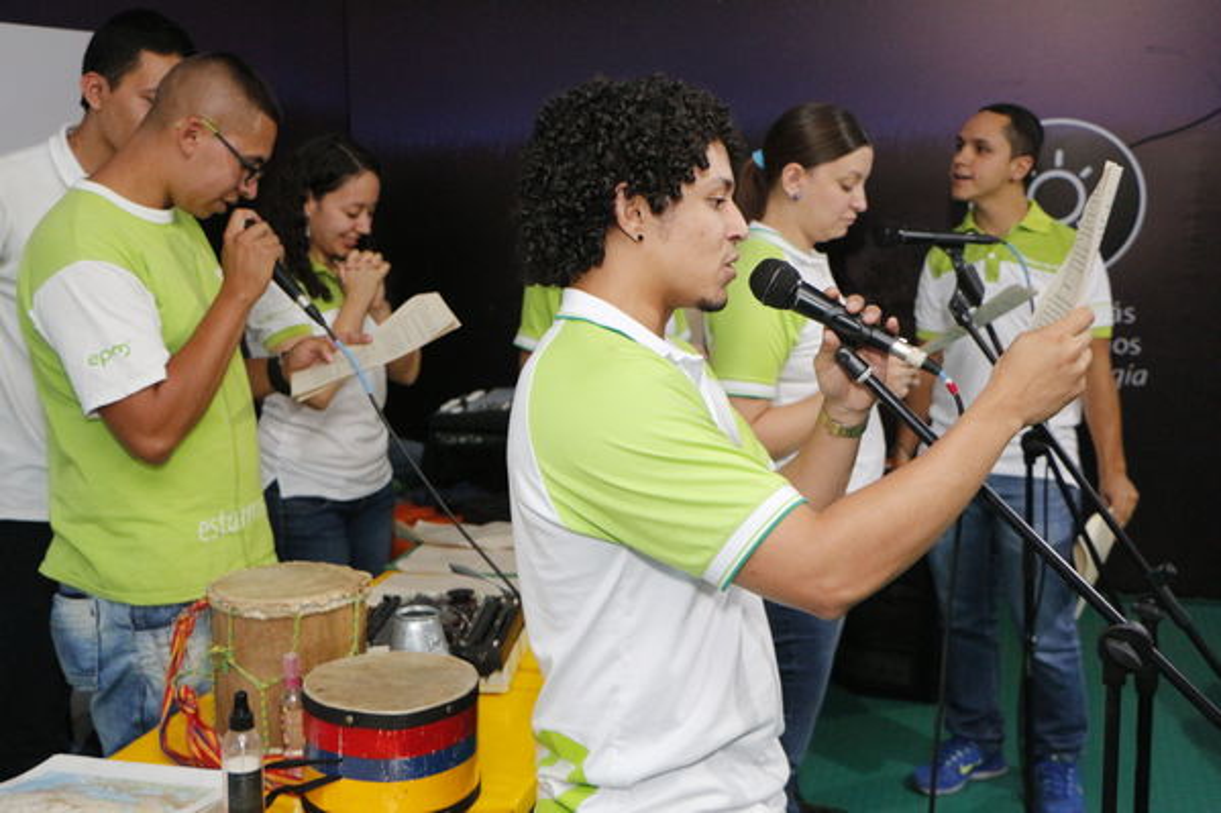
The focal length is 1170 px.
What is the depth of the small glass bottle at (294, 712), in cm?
168.0
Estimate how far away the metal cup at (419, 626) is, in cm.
189.6
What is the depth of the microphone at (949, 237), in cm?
236.9
